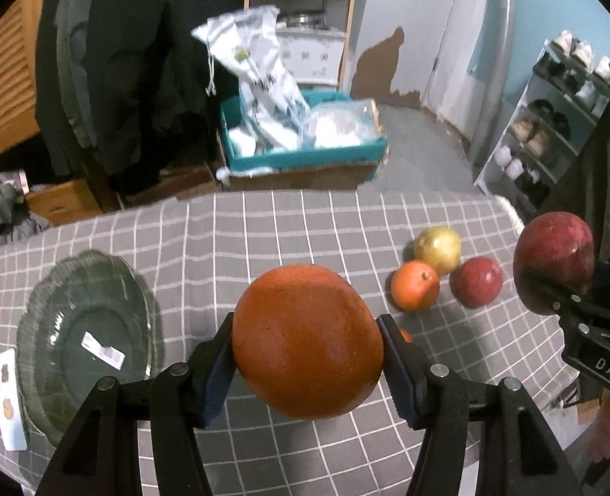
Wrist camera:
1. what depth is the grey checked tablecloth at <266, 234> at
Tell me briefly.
339 millimetres or so.
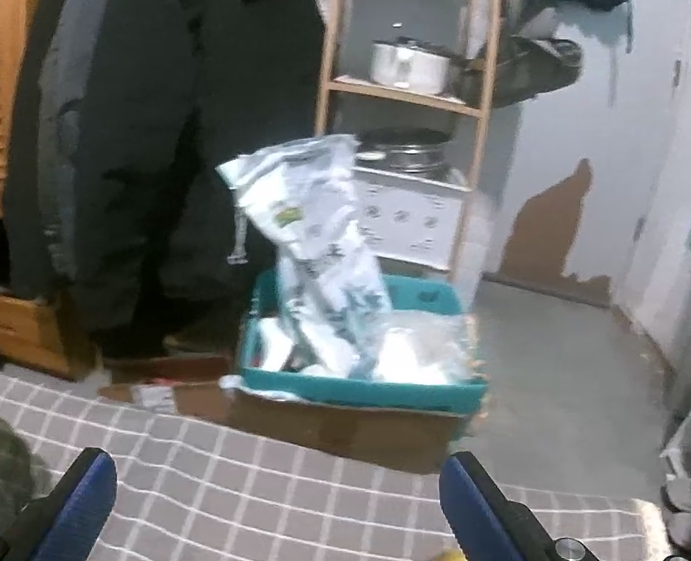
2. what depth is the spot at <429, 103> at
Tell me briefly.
739 millimetres or so.
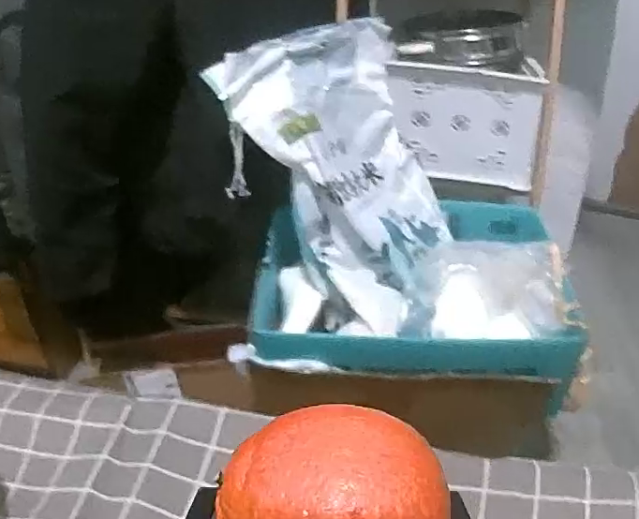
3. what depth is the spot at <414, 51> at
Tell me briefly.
816 millimetres or so.
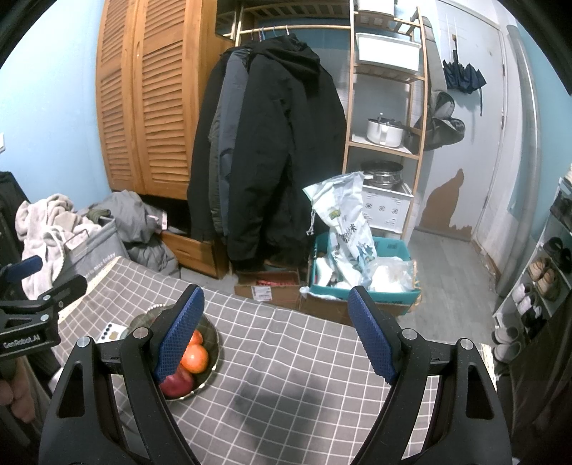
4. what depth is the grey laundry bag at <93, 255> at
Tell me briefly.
534 millimetres or so.
